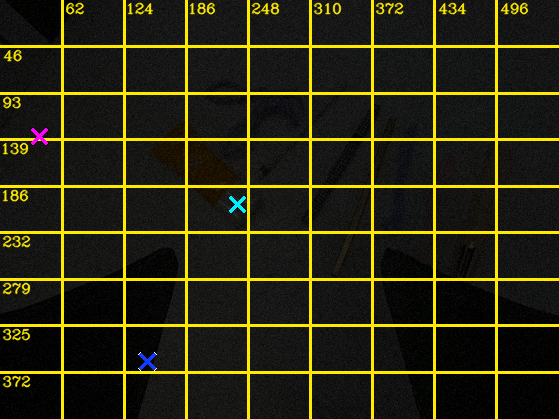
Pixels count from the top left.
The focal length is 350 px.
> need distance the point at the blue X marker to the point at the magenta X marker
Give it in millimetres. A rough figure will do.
339 millimeters
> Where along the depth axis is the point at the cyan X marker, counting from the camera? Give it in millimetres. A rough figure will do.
298 millimeters
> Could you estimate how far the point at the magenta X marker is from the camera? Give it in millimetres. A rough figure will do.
358 millimeters
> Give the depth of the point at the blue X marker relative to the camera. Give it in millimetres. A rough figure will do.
120 millimeters
